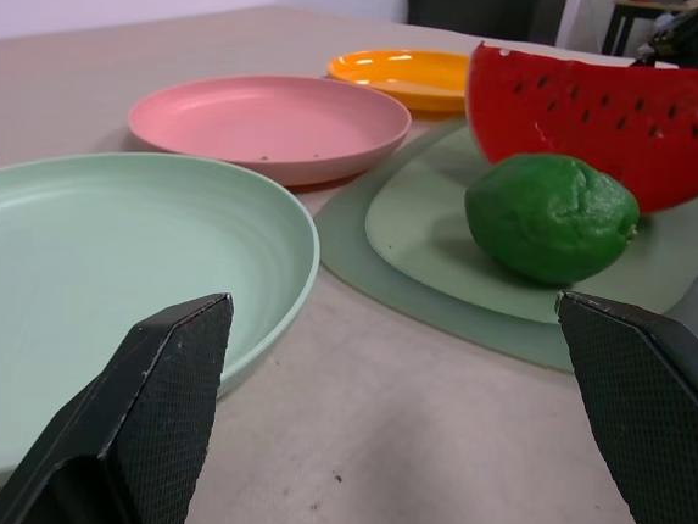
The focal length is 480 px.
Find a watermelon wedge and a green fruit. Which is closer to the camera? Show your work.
Watermelon wedge: at (657, 128), depth ≈ 22.7 cm
Green fruit: at (545, 213), depth ≈ 17.6 cm
Depths: 17.6 < 22.7
Closer: green fruit
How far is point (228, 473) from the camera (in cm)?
13.0
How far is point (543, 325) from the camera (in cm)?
18.2
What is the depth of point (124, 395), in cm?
6.2
